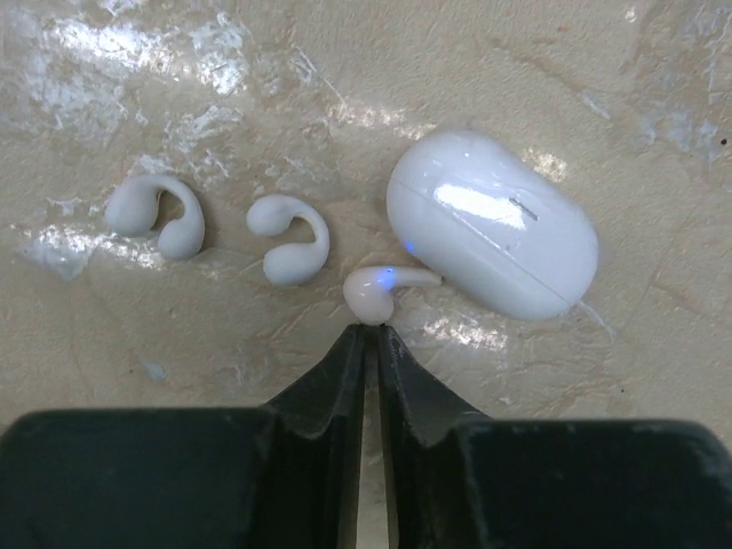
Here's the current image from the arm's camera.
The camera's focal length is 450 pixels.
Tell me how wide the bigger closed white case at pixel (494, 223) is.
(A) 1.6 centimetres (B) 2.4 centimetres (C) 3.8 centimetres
(C)
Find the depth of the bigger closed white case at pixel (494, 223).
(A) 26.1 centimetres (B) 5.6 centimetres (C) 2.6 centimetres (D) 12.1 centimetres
(D)
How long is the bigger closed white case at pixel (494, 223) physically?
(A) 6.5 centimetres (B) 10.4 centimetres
(A)
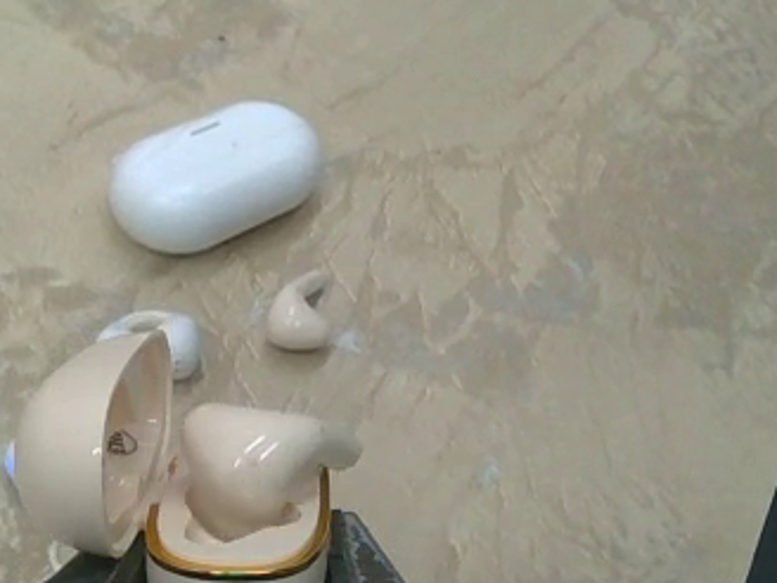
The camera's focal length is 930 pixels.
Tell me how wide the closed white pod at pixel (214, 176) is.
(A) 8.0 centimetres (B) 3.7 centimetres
(B)
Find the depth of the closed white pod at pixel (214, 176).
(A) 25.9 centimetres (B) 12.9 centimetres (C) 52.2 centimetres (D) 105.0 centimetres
(A)
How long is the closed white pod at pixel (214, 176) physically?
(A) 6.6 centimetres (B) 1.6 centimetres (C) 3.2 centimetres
(A)
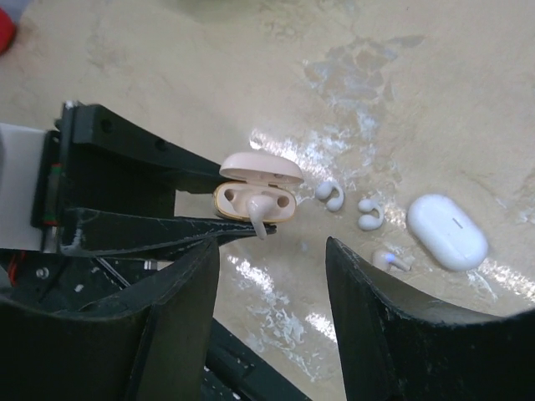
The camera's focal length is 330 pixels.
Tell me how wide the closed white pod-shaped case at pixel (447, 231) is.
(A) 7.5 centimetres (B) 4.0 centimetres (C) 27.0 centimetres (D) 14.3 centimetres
(B)
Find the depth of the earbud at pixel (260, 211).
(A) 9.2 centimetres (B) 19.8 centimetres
(B)
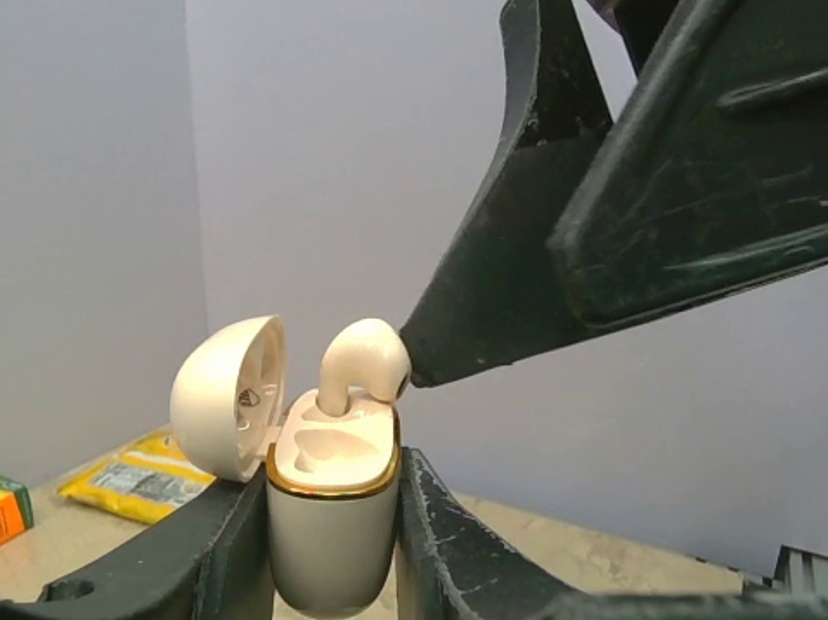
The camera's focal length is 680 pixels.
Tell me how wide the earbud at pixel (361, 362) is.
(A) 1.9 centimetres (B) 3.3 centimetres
(A)
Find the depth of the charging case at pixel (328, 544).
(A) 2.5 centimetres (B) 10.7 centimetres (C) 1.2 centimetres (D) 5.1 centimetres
(B)
